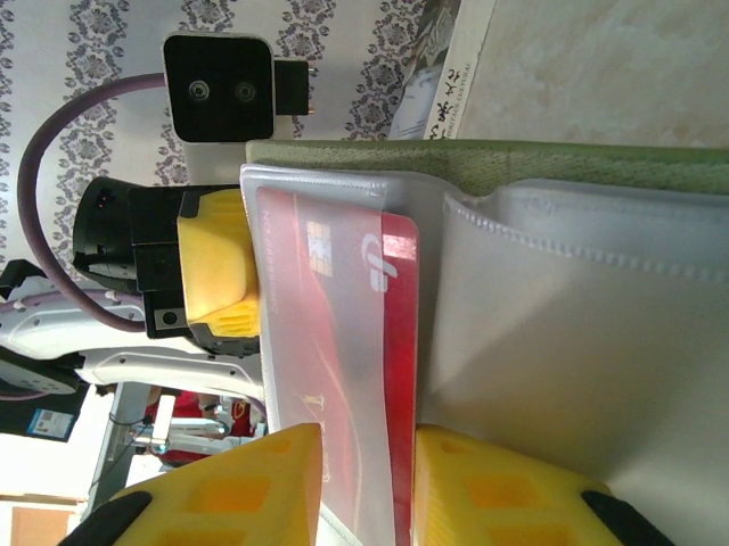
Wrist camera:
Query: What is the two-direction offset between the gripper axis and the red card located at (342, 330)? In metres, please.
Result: 0.005 to the left, 0.020 up
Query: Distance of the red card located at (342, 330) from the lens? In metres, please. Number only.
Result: 0.096
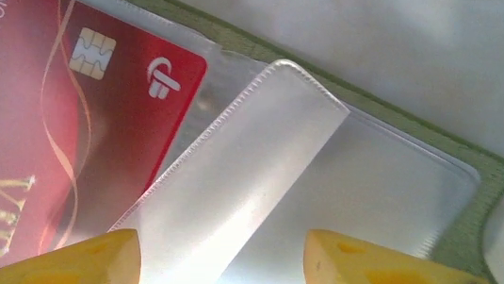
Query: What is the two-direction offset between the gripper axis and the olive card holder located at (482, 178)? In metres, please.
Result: 0.066 to the right, 0.015 up
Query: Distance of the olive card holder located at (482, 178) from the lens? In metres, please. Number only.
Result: 0.094
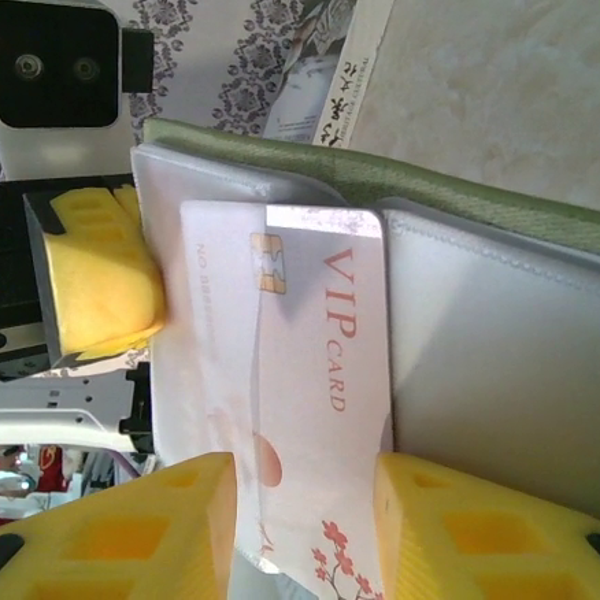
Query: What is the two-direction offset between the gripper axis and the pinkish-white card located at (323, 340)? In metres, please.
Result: 0.003 to the right, 0.020 up
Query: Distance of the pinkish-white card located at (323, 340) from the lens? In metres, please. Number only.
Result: 0.096
